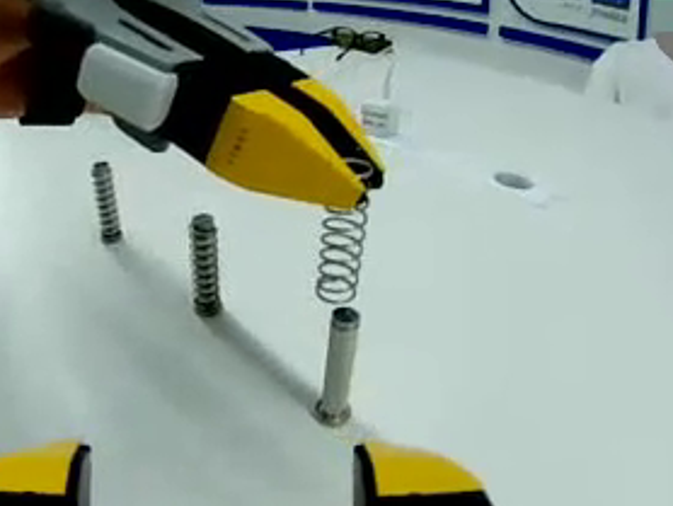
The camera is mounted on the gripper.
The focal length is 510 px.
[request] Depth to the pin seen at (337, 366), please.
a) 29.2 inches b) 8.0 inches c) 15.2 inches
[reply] b) 8.0 inches
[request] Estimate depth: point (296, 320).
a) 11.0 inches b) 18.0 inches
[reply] a) 11.0 inches
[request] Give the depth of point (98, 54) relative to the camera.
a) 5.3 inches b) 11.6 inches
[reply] a) 5.3 inches
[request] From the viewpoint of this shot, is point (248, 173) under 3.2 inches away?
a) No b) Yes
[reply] a) No
